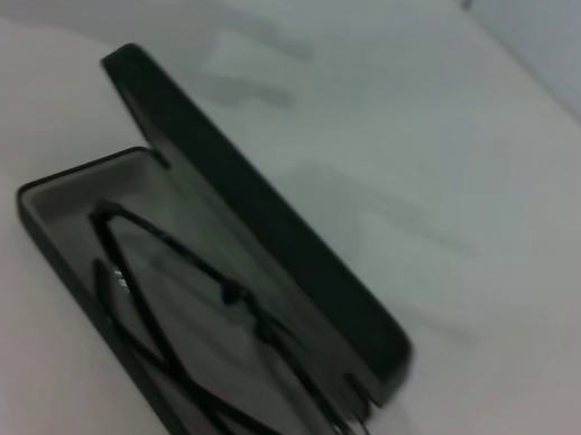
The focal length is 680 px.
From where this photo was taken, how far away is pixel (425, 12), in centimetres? 47.9 cm
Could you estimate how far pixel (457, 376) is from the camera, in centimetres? 29.6 cm
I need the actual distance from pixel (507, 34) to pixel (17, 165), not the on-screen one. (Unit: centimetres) 33.2 cm
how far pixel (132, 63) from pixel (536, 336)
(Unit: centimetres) 22.1 cm
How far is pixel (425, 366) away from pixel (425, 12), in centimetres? 28.1 cm
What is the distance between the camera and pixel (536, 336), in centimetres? 32.4 cm
